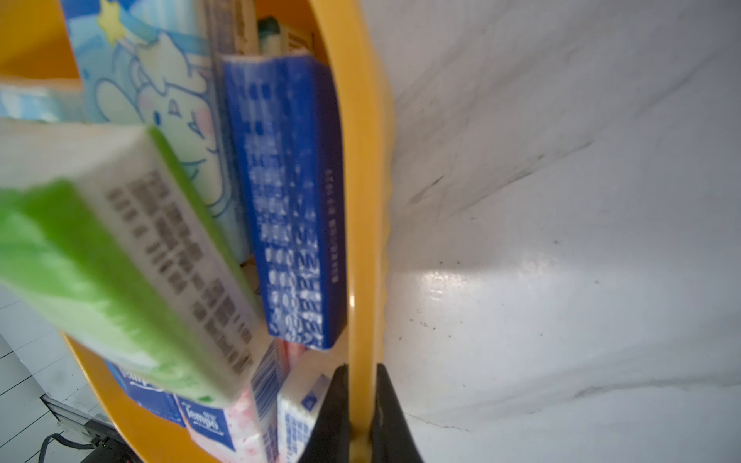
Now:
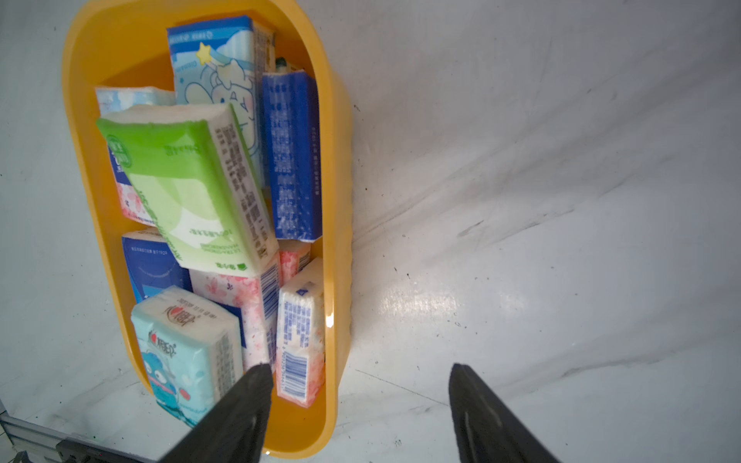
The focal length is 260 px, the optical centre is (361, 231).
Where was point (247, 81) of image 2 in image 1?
moved
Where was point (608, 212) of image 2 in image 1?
[656, 139]
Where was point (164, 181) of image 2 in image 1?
moved
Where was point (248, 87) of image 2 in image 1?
moved
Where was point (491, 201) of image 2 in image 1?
[452, 144]
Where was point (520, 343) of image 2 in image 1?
[511, 350]
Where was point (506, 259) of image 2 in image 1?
[483, 232]
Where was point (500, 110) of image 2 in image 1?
out of view
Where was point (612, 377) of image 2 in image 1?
[657, 402]
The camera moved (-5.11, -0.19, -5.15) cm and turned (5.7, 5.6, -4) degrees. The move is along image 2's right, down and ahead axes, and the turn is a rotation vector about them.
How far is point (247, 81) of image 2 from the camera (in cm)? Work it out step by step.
In image 1: it moved, so can't triangulate
Estimated depth ≈ 12.2 cm
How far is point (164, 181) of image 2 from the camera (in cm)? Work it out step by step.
In image 1: it moved, so can't triangulate
Estimated depth ≈ 10.7 cm
